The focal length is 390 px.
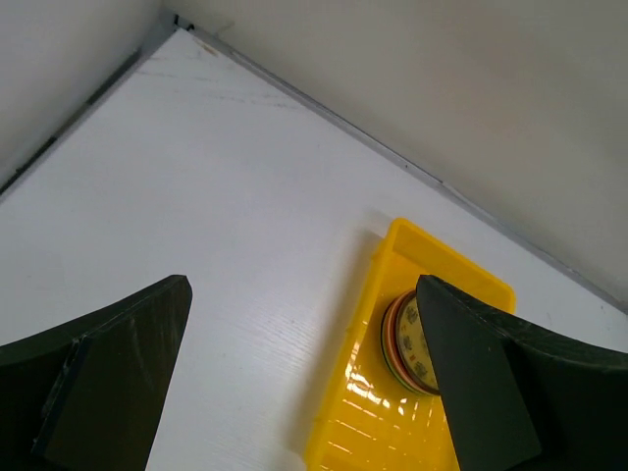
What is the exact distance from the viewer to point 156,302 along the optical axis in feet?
0.395

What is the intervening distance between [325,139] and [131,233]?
0.349 metres

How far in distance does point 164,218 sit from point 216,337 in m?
0.167

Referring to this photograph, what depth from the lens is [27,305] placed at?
402 millimetres

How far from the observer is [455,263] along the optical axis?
1.997ft

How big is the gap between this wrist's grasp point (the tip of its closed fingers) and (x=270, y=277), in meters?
0.382

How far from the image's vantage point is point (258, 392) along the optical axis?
0.465 meters

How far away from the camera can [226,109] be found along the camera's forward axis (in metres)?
0.599

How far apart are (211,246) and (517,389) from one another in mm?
467

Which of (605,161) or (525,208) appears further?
(525,208)

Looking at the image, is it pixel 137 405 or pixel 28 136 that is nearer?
pixel 137 405

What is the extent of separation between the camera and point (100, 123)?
508mm

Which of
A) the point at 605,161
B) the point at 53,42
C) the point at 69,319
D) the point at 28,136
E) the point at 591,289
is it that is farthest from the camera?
the point at 591,289

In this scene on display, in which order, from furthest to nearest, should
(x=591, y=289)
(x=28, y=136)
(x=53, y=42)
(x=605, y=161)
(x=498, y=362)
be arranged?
(x=591, y=289) → (x=605, y=161) → (x=28, y=136) → (x=53, y=42) → (x=498, y=362)

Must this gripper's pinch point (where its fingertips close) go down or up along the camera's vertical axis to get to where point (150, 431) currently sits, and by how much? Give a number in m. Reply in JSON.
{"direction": "down", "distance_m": 0.042}

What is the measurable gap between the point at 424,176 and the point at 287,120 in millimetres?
279

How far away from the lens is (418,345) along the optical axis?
52.6 cm

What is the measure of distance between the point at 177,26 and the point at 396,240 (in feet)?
1.669

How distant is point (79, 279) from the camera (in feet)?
1.414

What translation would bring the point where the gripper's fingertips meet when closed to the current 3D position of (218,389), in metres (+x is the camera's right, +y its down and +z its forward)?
(-0.109, 0.157, 0.298)

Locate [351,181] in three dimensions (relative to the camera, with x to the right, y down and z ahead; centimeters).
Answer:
(5.9, -10.1, 65.0)

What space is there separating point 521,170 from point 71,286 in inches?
27.60

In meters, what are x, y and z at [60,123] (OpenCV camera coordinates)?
(-0.345, -0.158, 0.511)

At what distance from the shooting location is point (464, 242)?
2.318 feet

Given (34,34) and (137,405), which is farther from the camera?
(34,34)

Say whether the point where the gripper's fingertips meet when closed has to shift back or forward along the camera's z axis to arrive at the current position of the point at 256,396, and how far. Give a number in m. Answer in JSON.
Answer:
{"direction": "forward", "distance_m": 0.312}

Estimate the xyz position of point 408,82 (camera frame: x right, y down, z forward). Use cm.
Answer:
(14.6, -25.1, 60.7)
